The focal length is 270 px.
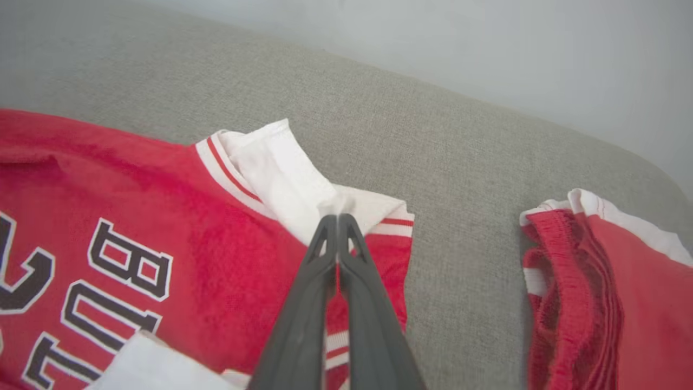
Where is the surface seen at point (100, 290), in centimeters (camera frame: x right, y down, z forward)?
(-14.3, 4.4, 15.1)

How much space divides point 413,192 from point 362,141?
61 mm

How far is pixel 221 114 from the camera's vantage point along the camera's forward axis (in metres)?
0.220

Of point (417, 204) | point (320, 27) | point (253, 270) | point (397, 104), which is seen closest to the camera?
point (253, 270)

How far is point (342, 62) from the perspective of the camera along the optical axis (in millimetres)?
287

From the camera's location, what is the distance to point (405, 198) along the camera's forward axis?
0.660 ft

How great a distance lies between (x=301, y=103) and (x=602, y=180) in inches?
11.48

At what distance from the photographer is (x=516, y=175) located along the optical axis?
0.227 metres

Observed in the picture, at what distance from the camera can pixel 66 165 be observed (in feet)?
0.583

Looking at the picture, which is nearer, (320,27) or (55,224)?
(55,224)

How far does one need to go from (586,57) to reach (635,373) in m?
0.372

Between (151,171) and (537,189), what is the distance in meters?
0.298

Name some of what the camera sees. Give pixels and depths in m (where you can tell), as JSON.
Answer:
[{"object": "white fabric", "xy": [281, 173]}, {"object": "folded garment", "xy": [606, 287], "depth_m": 0.133}]

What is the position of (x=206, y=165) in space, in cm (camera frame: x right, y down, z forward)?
(-9.1, -3.3, 17.3)

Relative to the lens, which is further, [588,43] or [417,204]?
[588,43]

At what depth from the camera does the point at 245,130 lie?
214 mm

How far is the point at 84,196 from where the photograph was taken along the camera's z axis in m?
0.175

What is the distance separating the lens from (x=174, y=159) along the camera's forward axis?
0.177m
